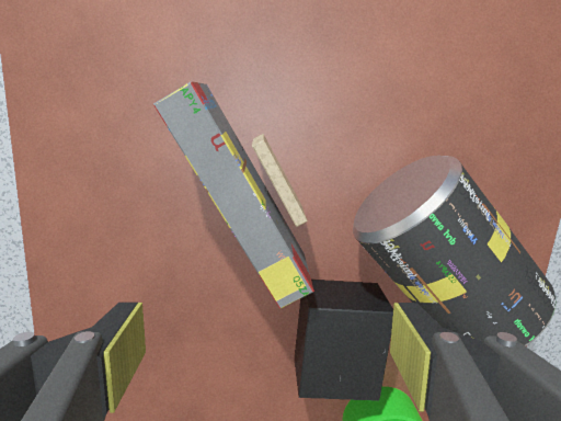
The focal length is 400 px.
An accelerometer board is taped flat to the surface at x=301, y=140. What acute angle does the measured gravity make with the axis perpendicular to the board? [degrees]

0°

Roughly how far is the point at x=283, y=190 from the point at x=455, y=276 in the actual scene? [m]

0.11 meters

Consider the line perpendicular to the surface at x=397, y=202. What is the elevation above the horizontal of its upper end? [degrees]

0°

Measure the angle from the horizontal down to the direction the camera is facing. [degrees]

74°

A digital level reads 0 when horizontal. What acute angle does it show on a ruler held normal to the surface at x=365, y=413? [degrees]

1°

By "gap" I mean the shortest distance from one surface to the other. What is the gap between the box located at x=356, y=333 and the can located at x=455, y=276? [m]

0.01 meters

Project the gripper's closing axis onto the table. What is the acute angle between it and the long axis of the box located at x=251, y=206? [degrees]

60°

